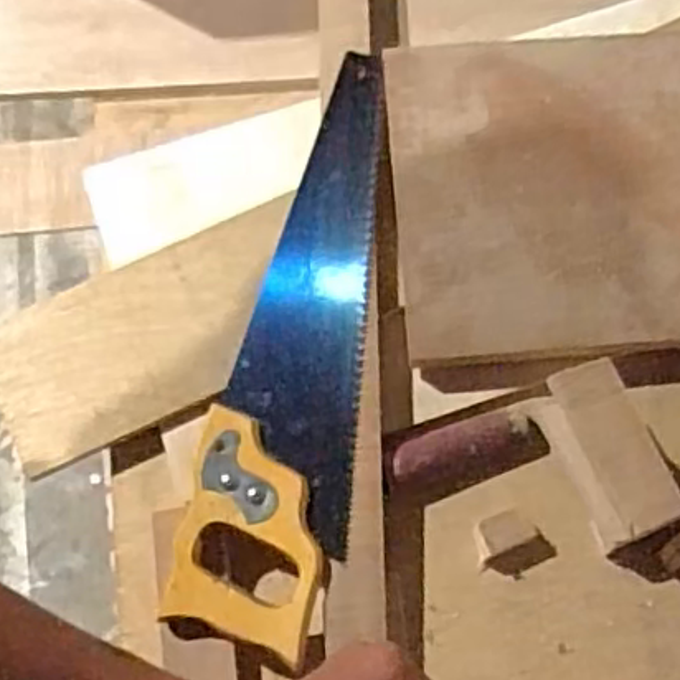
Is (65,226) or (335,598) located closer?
(335,598)

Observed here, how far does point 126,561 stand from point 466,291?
28.7cm

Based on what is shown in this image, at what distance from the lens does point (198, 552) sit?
1.931 ft

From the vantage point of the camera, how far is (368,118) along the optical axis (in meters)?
0.678

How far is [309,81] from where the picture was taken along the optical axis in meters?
0.739

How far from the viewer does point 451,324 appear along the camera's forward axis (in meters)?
0.632

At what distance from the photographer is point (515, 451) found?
615 millimetres

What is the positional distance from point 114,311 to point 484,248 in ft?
0.845

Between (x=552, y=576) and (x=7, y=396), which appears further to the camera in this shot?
(x=7, y=396)

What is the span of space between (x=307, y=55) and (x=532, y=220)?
0.225 m

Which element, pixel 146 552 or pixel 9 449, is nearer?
pixel 146 552

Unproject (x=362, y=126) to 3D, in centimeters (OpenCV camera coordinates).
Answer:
(1.7, -14.5, 67.6)

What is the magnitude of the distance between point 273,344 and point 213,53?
0.826 ft

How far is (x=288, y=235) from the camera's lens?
66.9cm

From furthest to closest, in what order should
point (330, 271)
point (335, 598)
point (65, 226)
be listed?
point (65, 226), point (330, 271), point (335, 598)

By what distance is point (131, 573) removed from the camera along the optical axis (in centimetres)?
62.1

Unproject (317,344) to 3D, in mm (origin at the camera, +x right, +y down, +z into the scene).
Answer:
(-14, 4, 634)

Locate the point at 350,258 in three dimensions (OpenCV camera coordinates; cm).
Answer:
(0.8, -5.3, 64.6)

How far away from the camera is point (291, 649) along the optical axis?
1.848ft

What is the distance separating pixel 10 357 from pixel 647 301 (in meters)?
0.429

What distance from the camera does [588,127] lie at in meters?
0.660

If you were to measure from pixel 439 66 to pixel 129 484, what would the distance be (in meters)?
0.360

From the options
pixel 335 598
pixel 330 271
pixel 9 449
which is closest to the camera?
pixel 335 598
